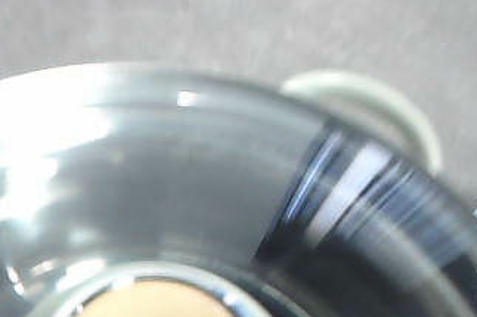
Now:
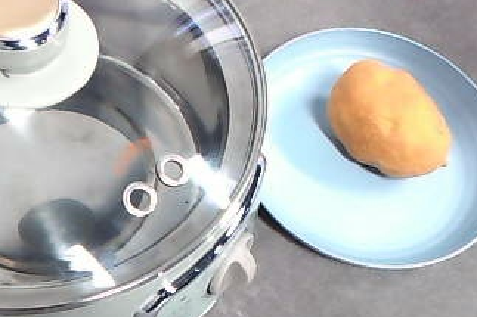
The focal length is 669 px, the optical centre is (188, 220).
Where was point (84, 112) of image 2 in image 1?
out of view
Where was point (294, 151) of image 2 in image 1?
out of view
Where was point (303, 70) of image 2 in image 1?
out of view
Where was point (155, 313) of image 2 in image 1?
out of view
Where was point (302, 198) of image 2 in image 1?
out of view
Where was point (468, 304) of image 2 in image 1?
out of view
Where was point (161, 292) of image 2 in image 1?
out of view
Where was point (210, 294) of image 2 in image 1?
out of view
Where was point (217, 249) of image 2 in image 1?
out of view
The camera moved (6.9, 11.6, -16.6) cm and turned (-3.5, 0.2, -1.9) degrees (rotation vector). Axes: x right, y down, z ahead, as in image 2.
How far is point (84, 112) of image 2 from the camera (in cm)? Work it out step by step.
Match in image 1: out of view, so can't triangulate
Depth by eye ≈ 41.1 cm
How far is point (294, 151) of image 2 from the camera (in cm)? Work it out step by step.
Match in image 1: out of view, so can't triangulate
Depth by eye ≈ 49.6 cm
